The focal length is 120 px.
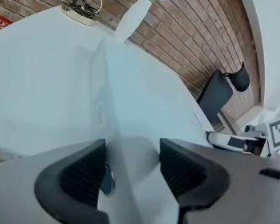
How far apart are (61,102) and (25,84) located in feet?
0.190

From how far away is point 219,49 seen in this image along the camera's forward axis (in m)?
0.764

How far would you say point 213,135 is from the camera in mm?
233

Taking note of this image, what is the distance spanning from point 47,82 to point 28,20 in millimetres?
205

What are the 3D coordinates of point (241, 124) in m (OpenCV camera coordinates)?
(2.202, 0.394, 2.302)

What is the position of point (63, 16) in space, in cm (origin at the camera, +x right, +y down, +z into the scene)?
(-25.9, -30.5, 27.3)

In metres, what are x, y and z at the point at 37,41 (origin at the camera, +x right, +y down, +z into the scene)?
(-0.208, -0.129, 0.165)

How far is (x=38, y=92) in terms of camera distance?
0.440 feet

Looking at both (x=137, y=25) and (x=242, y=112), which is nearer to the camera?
(x=137, y=25)

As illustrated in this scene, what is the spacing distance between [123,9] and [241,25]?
2.992 feet

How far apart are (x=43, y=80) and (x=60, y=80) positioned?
0.027m

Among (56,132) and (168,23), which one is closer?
(56,132)

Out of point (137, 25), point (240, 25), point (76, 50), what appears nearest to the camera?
point (76, 50)

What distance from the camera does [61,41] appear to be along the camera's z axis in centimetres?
21.3

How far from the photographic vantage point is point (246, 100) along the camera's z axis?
167.3 centimetres

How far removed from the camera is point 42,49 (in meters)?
0.168

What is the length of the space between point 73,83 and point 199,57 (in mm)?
912

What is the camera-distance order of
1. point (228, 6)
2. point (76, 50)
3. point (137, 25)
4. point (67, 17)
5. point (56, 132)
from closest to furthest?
point (56, 132), point (76, 50), point (67, 17), point (137, 25), point (228, 6)

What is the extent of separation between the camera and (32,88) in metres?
0.130

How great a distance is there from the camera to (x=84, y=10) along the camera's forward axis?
12.46 inches

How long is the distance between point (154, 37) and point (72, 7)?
0.459 meters

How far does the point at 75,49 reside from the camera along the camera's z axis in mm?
233
